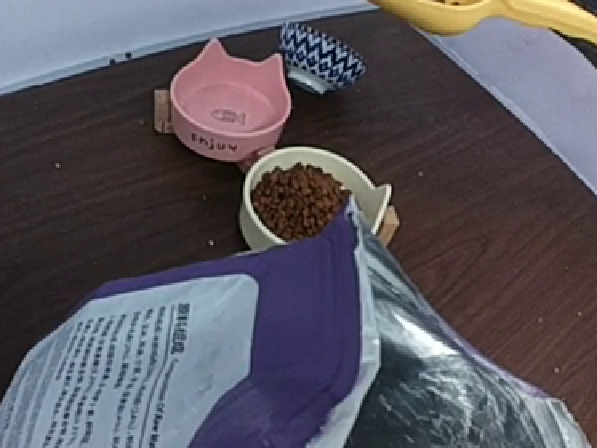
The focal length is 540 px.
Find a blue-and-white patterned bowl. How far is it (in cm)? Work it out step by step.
Position in the image: (322, 63)
Edge pixels: (280, 44), (354, 81)
Span in pixels = sqrt((354 - 280)**2 + (81 - 44)**2) = 83 px
Physical span ~ 9.7 cm
Distance from the camera = focal length * physical span / span in pixels = 540 * 9.7 / 83 = 63.1 cm
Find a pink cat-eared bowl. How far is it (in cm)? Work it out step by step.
Position in the image: (229, 100)
Edge pixels: (169, 88), (287, 117)
Span in pixels = sqrt((287 - 169)**2 + (117 - 88)**2) = 122 px
Physical span ~ 12.6 cm
Distance from the camera = focal length * physical span / span in pixels = 540 * 12.6 / 122 = 55.8 cm
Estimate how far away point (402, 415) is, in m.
0.125
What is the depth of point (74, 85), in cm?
57.6
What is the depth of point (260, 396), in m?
0.119
